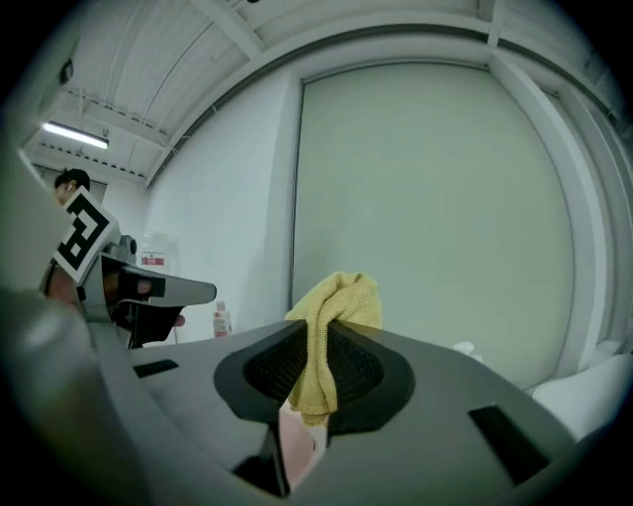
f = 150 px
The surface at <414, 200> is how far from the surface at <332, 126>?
approximately 59.4 cm
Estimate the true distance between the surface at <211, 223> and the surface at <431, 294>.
approximately 110.4 cm
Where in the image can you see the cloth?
<336, 297>
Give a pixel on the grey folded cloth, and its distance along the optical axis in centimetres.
There isn't a grey folded cloth in this view.
